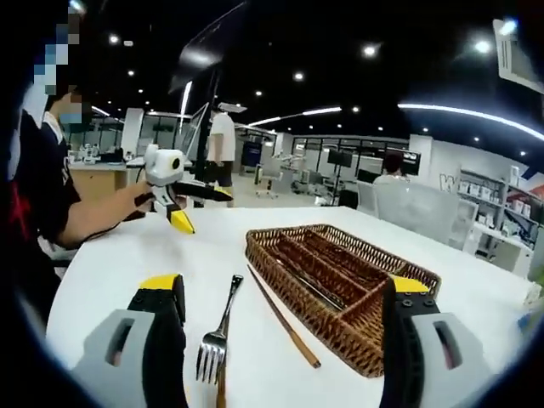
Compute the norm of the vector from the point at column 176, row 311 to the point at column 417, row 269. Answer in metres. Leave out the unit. 0.406
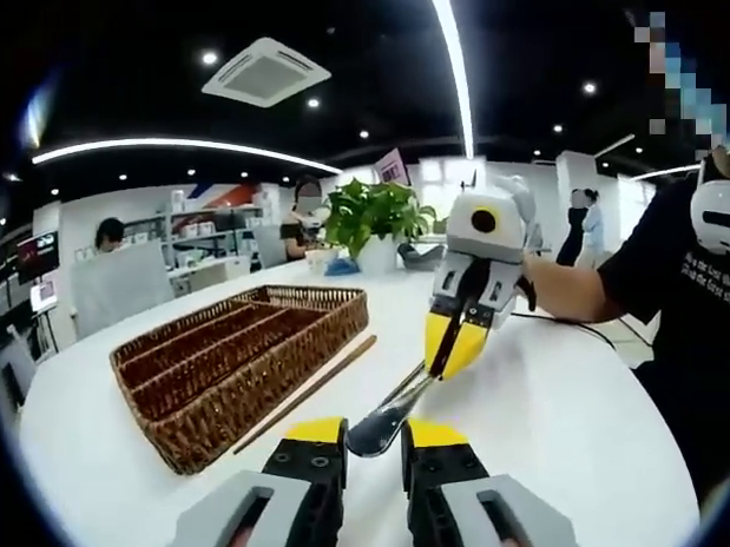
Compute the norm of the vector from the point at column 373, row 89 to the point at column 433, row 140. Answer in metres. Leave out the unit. 1.848
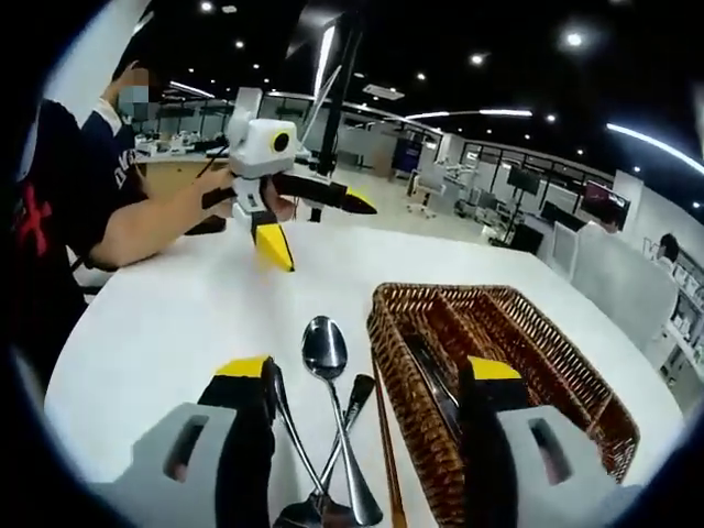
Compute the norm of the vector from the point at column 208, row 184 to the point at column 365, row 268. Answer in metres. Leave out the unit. 0.279
